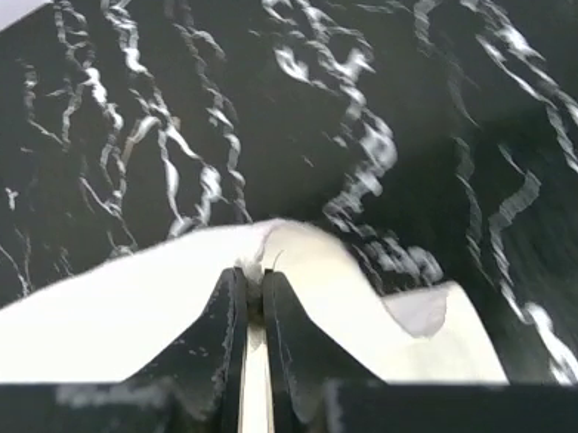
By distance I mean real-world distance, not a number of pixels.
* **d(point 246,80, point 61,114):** 0.142 meters
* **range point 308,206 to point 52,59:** 0.226 meters
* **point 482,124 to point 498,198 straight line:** 0.041 meters
